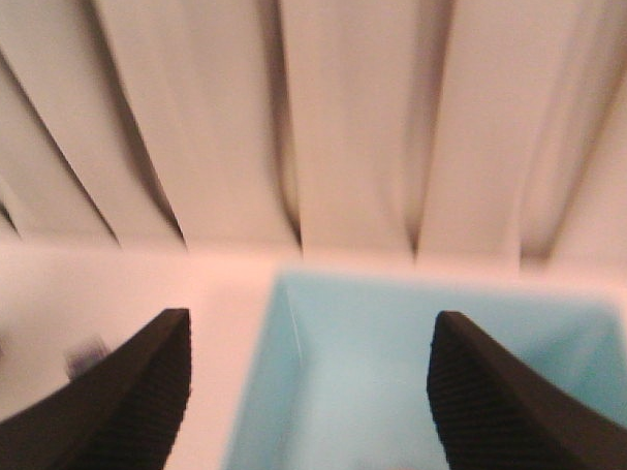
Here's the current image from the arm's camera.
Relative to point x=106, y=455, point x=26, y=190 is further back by 17.3 in.
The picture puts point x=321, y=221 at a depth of 19.4 in.
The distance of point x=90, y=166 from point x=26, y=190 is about 3.9 in.
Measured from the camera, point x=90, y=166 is 18.2 in away.
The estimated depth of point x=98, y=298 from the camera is 20.4 in.
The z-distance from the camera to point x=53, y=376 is 18.0 in.
